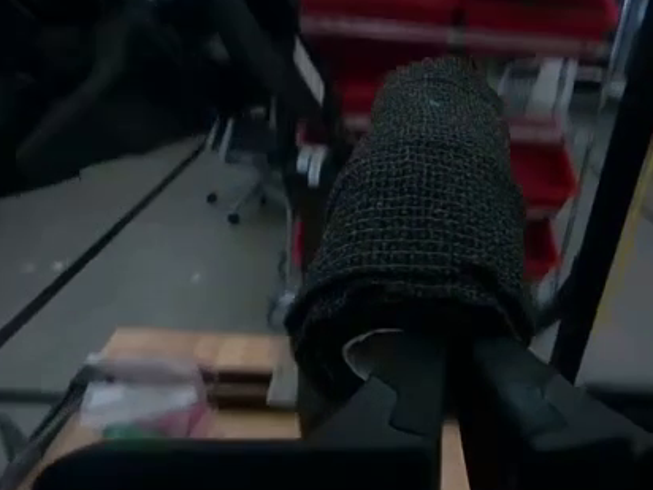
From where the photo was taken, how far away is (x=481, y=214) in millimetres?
106

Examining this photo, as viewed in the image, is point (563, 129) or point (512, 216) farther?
point (563, 129)

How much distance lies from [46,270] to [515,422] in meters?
3.20

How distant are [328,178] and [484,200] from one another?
49.3 centimetres

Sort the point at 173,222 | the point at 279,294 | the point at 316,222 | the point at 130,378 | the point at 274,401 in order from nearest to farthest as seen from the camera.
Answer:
the point at 316,222 < the point at 130,378 < the point at 274,401 < the point at 279,294 < the point at 173,222

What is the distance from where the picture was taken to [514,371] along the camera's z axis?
0.232ft

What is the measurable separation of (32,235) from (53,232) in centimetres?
10.4

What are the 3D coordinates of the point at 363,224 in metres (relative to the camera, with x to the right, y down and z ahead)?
(0.008, -0.004, 0.107)

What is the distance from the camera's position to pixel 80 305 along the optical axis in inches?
102.86

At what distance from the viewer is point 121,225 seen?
3.42 metres

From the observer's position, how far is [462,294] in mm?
91

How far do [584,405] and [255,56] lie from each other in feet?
0.69

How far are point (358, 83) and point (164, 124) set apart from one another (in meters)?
1.85

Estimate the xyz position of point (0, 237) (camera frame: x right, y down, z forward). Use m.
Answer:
(-1.857, -0.046, 3.235)

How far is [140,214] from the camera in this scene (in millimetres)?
3600

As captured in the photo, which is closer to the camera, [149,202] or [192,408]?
[192,408]

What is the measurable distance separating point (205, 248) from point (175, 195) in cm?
91.3

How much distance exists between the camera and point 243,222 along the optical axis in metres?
3.50

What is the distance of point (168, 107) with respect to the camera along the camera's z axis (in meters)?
0.24

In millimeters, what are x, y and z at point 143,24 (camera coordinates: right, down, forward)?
(-75, -91, 225)

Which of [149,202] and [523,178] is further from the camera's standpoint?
[149,202]

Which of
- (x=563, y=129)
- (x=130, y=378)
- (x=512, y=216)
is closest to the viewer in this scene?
(x=512, y=216)

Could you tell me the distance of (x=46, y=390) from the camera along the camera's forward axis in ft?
6.81
